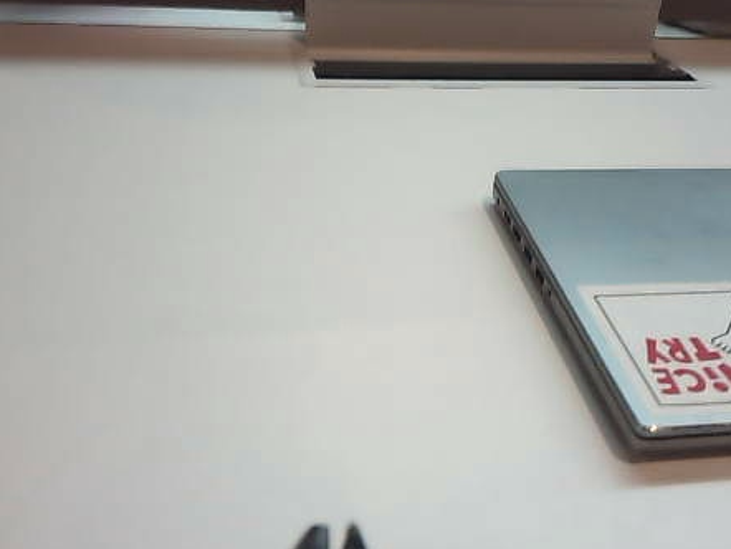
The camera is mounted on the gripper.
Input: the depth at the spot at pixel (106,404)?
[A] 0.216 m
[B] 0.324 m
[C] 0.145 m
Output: B
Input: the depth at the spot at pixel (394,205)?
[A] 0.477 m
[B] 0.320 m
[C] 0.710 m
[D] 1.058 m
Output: A
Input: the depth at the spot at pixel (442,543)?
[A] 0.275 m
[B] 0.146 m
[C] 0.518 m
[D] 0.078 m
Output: A
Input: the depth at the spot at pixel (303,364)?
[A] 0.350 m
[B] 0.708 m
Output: A
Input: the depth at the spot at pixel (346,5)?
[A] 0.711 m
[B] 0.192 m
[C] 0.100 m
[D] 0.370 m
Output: A
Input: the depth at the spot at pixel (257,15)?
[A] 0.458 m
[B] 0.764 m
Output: B
